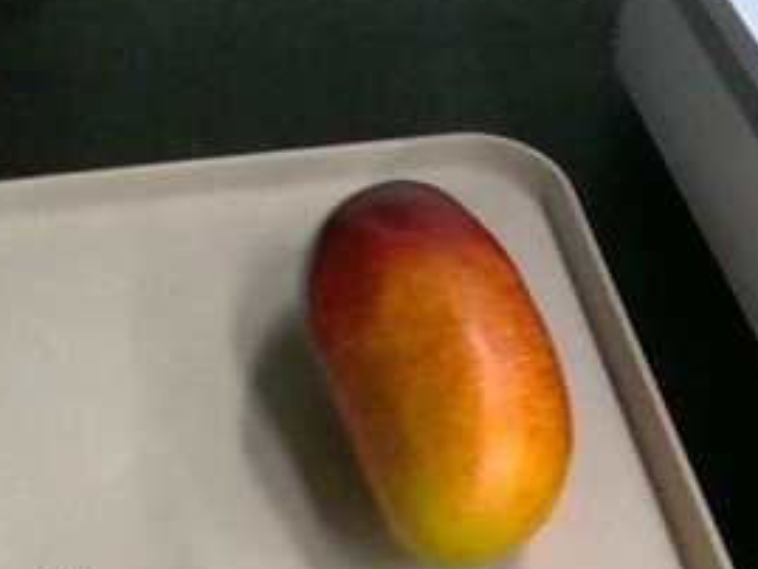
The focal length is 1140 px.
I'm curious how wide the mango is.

around 5.6 cm

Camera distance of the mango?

around 27.1 cm

